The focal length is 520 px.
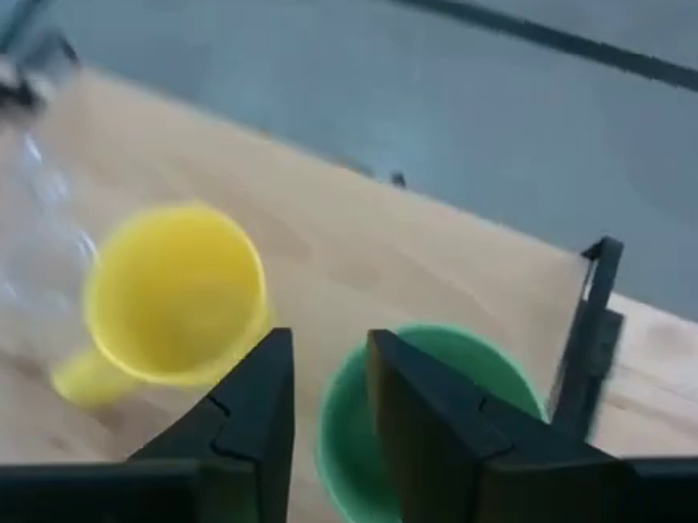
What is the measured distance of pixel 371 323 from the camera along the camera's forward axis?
33.3 centimetres

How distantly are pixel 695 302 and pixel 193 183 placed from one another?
1.418 metres

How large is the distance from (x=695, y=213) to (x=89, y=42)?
5.836 ft

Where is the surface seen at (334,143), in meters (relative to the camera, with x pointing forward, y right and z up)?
(1.430, -0.043, 0.324)

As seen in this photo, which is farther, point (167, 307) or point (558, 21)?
point (558, 21)

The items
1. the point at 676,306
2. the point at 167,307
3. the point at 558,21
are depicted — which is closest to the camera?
the point at 167,307

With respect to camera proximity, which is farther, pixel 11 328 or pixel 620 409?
pixel 11 328

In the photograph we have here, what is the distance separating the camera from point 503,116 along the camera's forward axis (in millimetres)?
1497

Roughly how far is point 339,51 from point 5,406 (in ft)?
4.454

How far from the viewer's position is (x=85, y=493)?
0.106ft

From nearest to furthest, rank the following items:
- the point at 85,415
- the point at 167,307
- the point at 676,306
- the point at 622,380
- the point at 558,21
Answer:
1. the point at 167,307
2. the point at 622,380
3. the point at 85,415
4. the point at 676,306
5. the point at 558,21

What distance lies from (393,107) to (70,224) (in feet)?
4.129

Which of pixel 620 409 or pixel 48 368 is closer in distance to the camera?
pixel 620 409

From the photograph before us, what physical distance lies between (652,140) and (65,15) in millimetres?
1768

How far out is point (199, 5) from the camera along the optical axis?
1563 millimetres

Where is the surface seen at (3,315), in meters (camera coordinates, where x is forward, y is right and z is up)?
(0.454, -0.325, -0.051)

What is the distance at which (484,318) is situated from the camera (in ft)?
1.119

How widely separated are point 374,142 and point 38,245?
1.188 meters

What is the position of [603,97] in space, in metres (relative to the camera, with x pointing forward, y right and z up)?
(1.542, 0.717, 0.465)

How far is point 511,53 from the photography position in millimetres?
1566

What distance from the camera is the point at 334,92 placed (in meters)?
1.482

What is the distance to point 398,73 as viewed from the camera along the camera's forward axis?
1.517m

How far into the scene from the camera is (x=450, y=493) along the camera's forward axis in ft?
0.233
